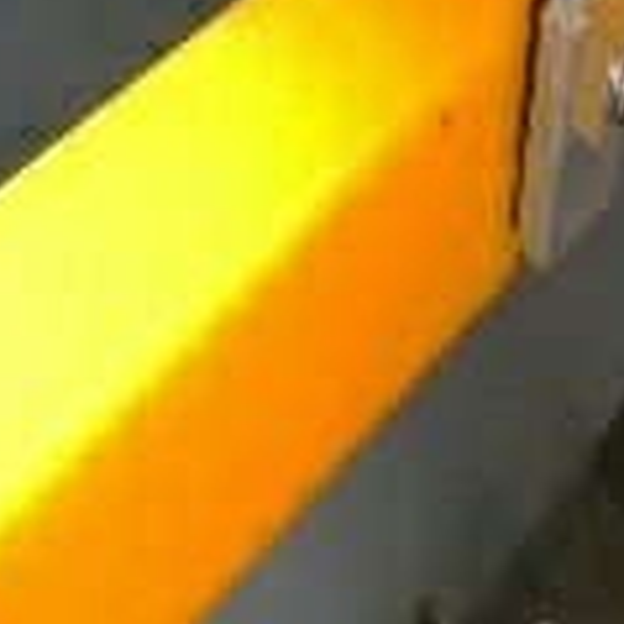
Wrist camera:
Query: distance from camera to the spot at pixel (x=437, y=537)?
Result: Around 0.290 m
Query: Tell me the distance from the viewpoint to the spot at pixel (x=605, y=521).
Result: Around 0.272 m
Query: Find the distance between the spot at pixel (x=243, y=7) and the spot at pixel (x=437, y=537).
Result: Around 0.202 m
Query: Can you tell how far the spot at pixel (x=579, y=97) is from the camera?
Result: Around 0.112 m
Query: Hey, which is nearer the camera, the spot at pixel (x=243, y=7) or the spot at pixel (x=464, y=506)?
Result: The spot at pixel (x=243, y=7)
